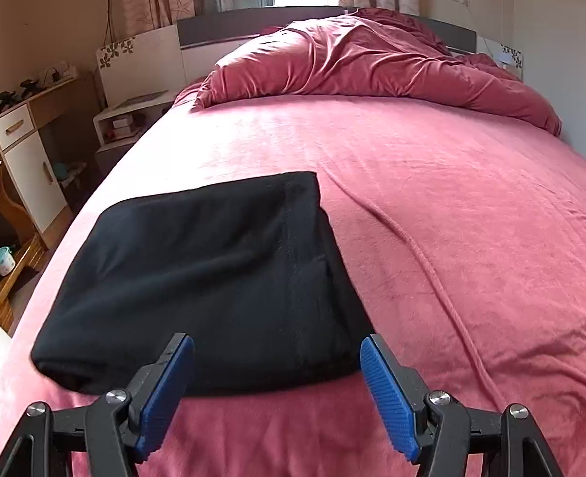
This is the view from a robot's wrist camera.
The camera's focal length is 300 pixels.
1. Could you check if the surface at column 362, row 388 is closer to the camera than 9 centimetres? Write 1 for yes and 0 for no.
0
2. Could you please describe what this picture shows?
A folded black cloth item lies on a bed with a pink cover, with bunched-up pink bedding near the headboard, some furniture to the left, and two black gripper fingers with blue pads in the foreground.
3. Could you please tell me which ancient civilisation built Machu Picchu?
Machu Picchu was built by the Inca civilisation.
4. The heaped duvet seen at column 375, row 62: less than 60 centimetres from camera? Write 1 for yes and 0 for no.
0
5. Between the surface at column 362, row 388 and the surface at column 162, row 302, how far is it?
17.7 centimetres
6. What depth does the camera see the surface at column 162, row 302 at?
21.3 centimetres
